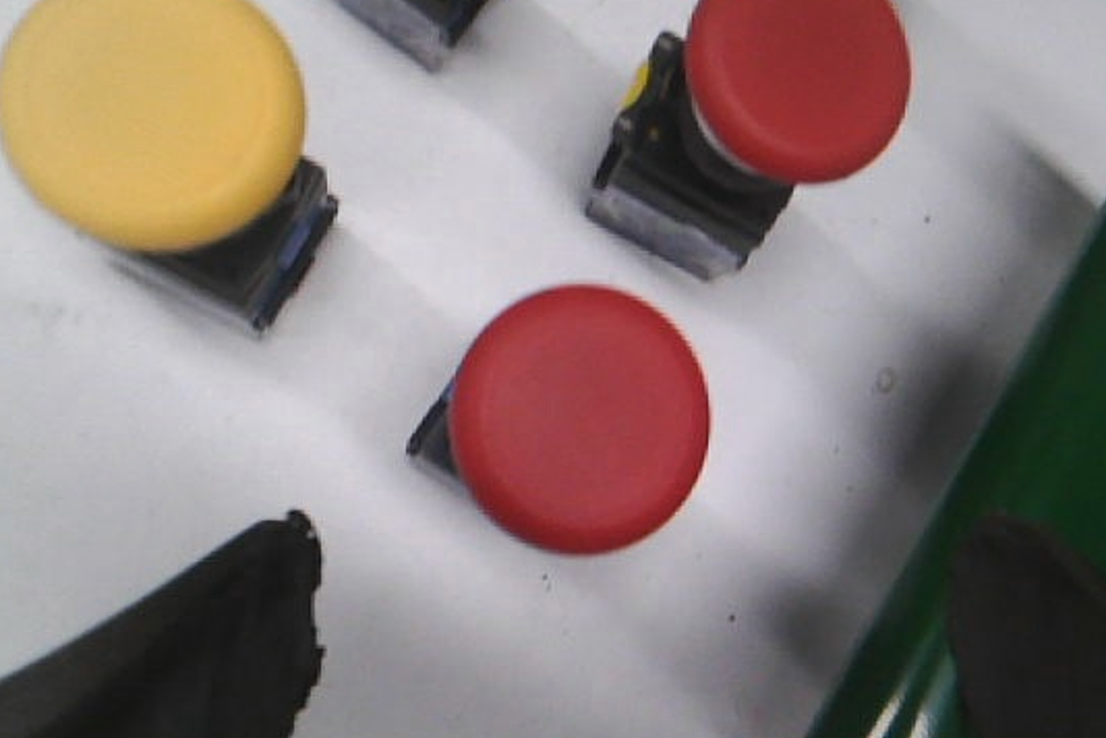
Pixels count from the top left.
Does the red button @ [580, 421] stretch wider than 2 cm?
yep
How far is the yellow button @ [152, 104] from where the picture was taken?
13.4 cm.
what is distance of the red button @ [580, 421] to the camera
I'd say 14.4 cm.
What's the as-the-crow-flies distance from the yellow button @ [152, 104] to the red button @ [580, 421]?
Straight line: 7.0 cm.
